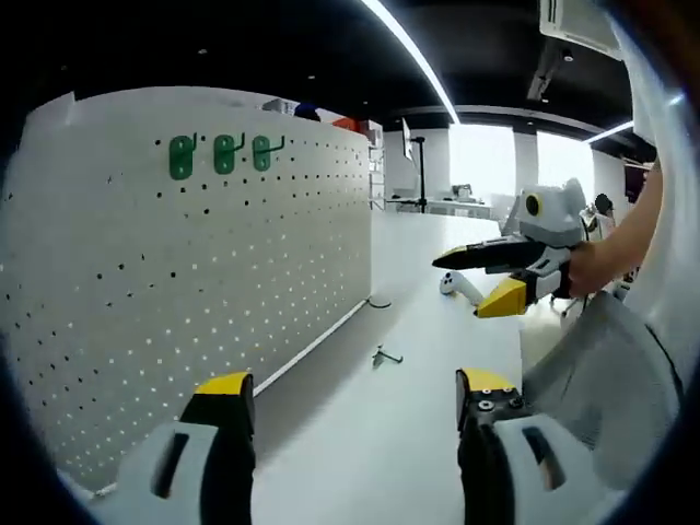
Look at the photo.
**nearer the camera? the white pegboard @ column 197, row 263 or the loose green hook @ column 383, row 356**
white pegboard

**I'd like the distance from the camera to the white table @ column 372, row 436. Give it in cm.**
22

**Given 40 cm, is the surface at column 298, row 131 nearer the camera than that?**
Yes.

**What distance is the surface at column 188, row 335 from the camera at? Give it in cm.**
19

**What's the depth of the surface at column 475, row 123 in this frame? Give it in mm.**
4249

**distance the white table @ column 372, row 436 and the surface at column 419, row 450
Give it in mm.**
59

